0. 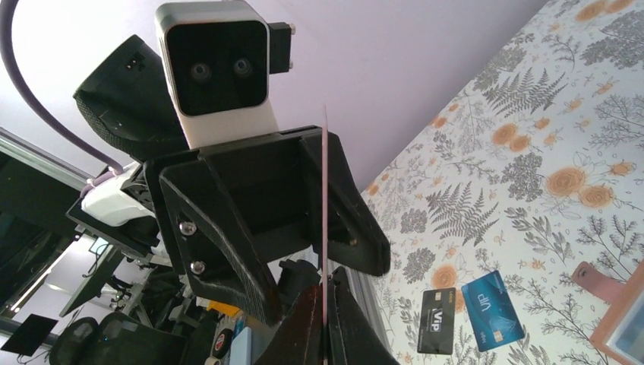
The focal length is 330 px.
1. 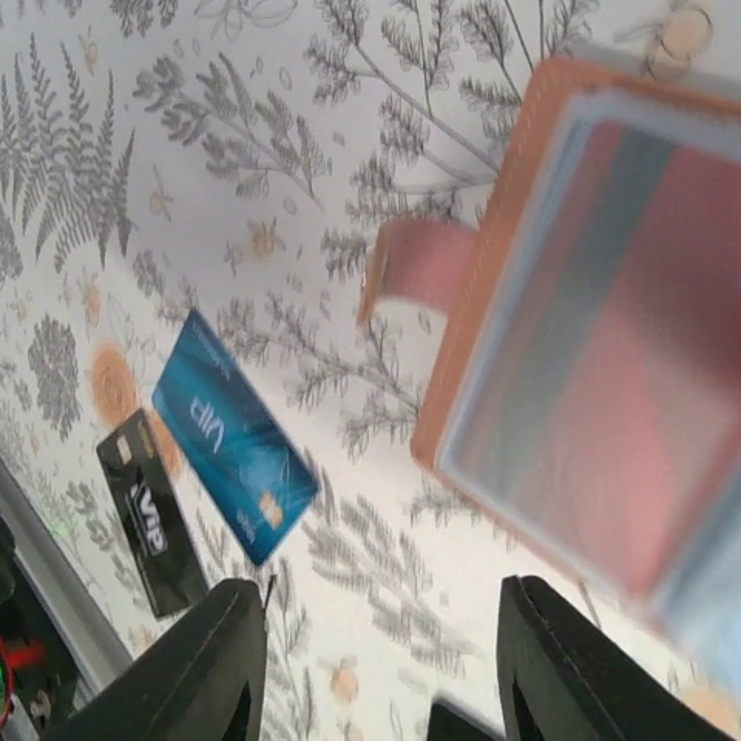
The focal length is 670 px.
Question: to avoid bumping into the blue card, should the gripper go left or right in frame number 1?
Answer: right

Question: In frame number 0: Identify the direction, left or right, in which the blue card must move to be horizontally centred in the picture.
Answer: left

